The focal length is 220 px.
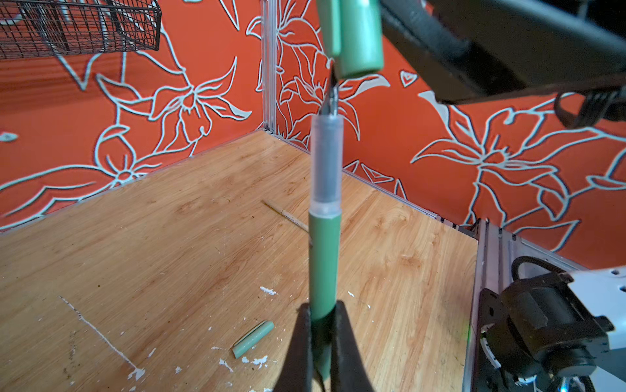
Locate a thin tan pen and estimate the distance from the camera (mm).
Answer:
[288, 216], 482 mm

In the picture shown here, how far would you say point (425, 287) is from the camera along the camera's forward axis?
399mm

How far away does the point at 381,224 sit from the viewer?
1.655 feet

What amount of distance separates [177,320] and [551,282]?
483 millimetres

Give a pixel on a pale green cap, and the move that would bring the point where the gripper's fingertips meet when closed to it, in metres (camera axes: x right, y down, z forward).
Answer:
(253, 339), offset (-0.089, 0.142, 0.207)

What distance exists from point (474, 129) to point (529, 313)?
366 mm

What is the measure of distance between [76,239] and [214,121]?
39.8 centimetres

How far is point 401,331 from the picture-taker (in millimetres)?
339

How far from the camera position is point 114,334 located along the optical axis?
0.960 feet

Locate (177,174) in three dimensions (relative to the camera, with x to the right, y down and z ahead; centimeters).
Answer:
(-35.1, -3.1, 54.5)

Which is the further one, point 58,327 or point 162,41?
point 162,41

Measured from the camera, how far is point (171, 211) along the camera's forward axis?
1.500 ft

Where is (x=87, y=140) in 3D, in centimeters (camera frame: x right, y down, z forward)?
(-46.8, -9.0, 44.4)

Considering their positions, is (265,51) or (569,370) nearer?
(569,370)

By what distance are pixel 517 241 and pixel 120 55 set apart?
93.9cm

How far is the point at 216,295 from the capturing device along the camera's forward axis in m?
0.345

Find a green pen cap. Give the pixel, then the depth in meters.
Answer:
(359, 33), 0.054 meters

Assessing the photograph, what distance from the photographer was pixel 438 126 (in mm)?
531

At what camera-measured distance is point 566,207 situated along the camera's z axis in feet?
1.509

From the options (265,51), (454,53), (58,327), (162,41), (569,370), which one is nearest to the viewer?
(454,53)
